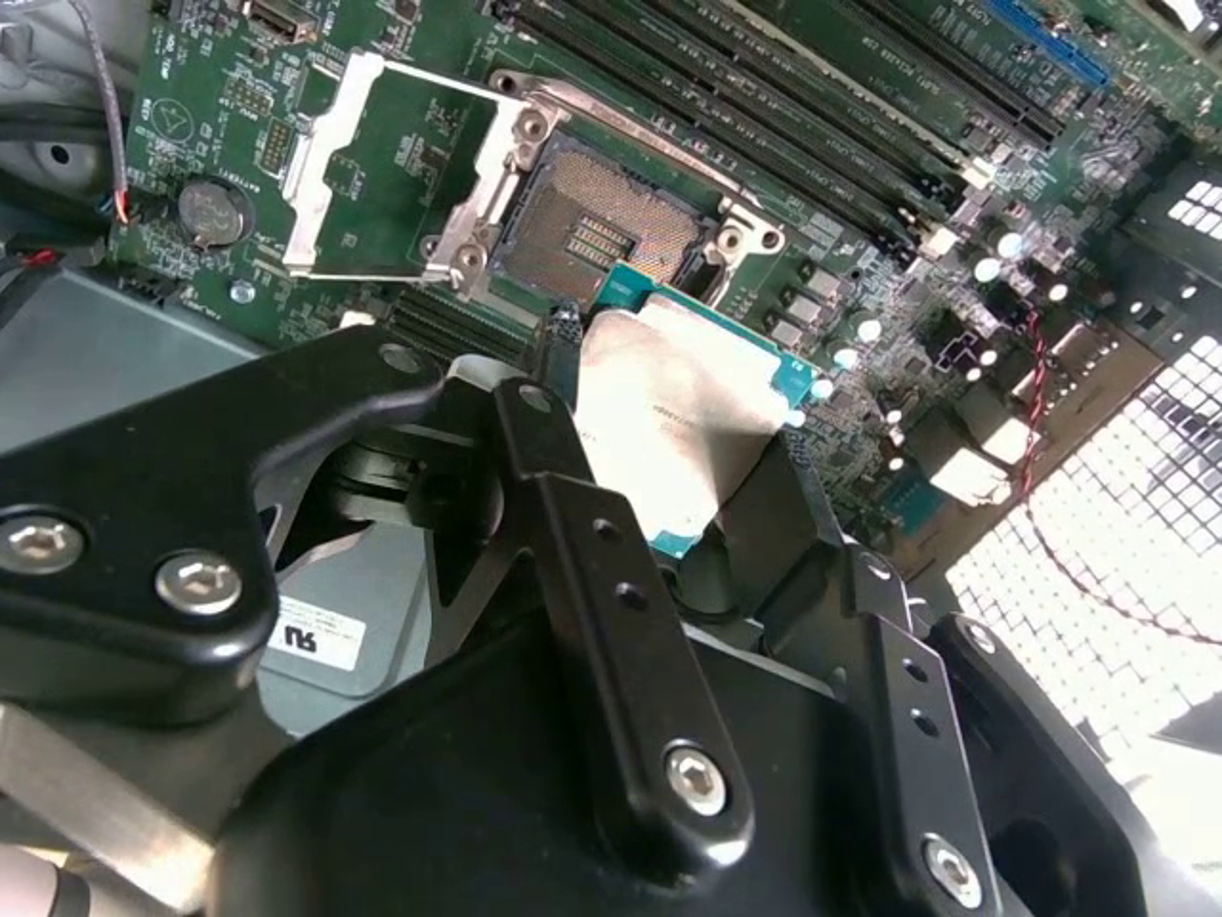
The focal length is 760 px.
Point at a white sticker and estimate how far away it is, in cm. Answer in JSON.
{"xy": [312, 631], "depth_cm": 19.7}
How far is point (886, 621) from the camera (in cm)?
11.0
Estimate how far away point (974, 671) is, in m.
0.11
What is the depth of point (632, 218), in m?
0.24
